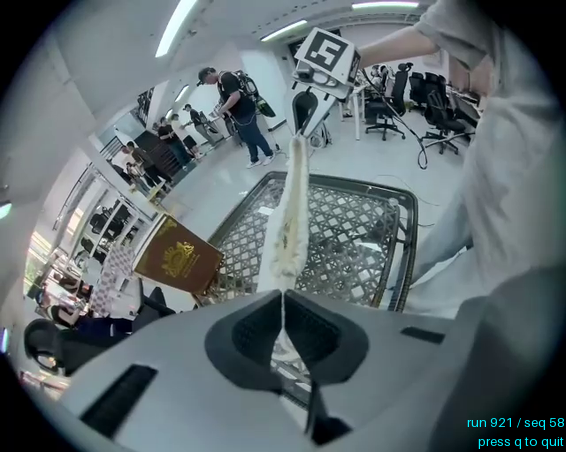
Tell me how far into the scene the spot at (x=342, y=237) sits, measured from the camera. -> around 342 mm
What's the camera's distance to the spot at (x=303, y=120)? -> around 216 mm
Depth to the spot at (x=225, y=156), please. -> around 3588 mm
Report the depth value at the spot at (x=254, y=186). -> around 609 mm
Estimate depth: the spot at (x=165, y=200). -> around 2712 mm
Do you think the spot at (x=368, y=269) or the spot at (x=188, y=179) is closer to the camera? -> the spot at (x=368, y=269)
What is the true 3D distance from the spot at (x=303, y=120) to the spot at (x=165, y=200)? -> around 3890 mm
